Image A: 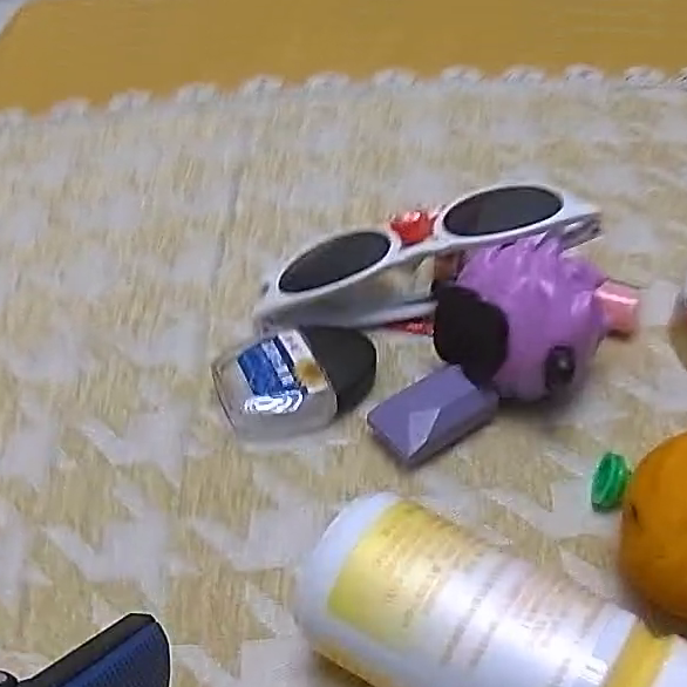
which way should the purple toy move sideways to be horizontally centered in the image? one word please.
left
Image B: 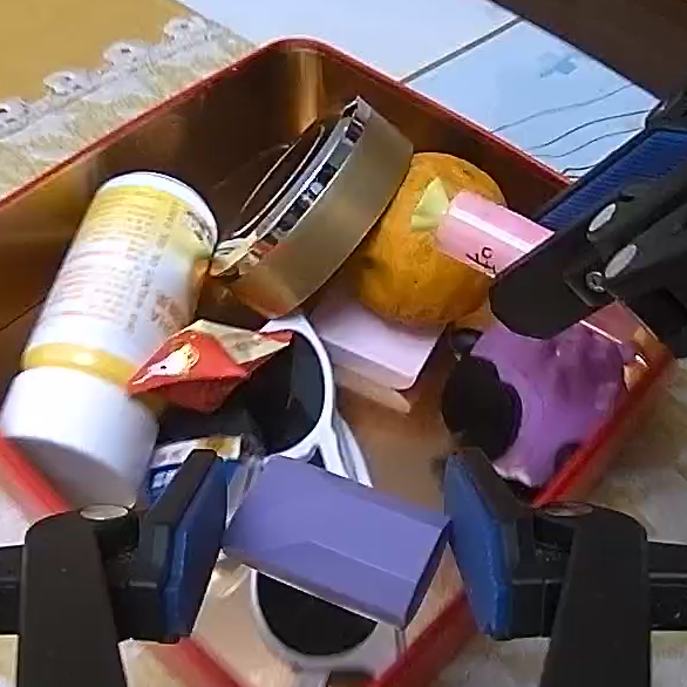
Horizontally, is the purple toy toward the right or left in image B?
right
